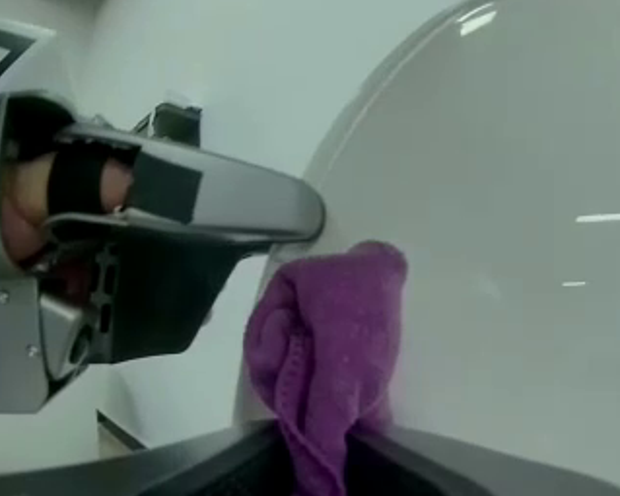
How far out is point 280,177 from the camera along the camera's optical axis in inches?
4.51

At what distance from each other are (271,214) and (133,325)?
94 millimetres

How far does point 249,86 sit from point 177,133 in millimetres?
203

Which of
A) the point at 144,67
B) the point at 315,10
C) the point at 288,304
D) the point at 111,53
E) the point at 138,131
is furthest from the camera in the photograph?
the point at 111,53

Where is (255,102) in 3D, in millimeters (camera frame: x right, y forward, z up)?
(-113, 584, 306)

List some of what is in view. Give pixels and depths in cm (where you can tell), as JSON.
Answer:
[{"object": "lid", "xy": [619, 267]}, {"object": "cloth", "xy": [323, 362], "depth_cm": 9.2}]

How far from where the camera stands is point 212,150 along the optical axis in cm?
65.1

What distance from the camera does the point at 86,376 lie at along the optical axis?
0.730m

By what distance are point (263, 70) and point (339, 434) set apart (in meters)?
0.665

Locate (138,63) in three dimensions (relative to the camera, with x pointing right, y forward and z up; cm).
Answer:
(-62.7, 91.8, 69.6)

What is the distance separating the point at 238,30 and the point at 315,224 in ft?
2.450

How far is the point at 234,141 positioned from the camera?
24.16 inches

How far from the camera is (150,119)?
618 mm

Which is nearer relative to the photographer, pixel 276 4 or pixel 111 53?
pixel 276 4

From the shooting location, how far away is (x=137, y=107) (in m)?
0.885

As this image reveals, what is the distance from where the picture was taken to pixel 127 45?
1010mm

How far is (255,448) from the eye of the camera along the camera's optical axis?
78 mm

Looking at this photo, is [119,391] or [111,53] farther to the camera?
[111,53]
